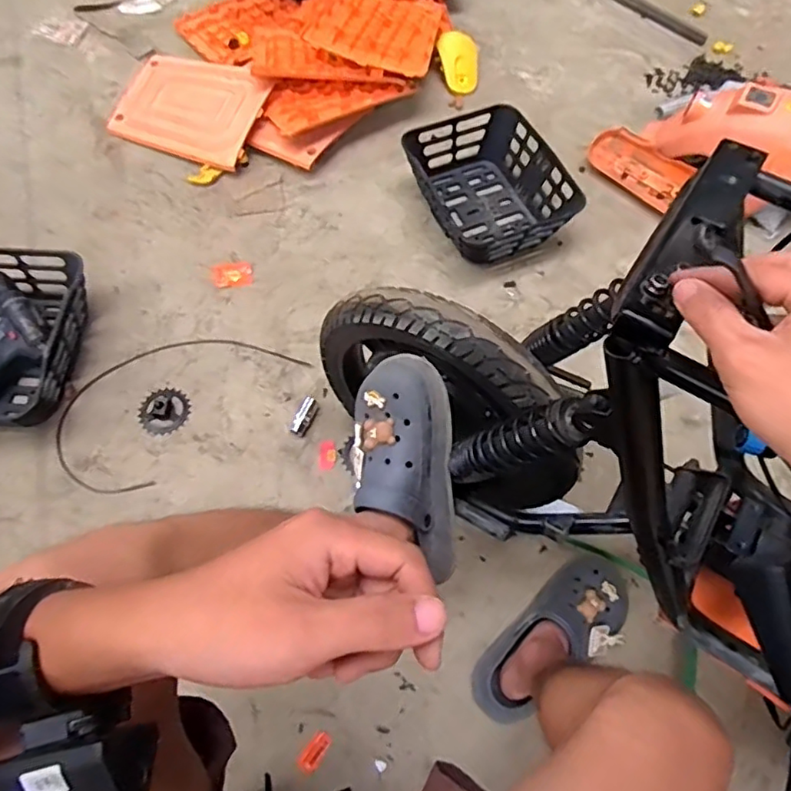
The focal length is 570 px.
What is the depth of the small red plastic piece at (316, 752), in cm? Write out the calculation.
Endpoints: (326, 732), (302, 771)
Real size ≈ 6.3 cm
Apparent size = √((326 − 302)² + (771 − 732)²) = 46 px
Depth = focal length × real size ÷ apparent size = 570 × 6.3 ÷ 46 = 78.1 cm
